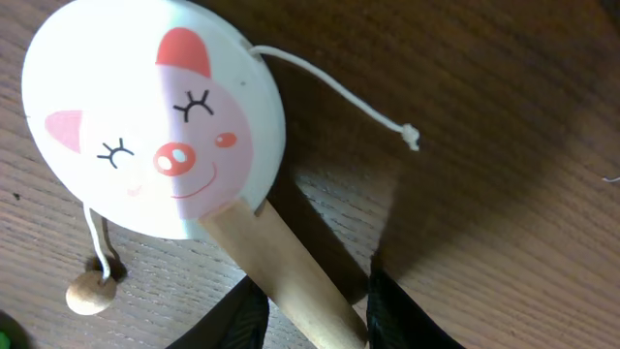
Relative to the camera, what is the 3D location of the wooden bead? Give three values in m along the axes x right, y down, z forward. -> -0.065, 0.035, 0.091
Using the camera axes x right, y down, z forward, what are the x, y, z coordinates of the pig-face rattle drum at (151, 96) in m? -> -0.026, -0.013, 0.051
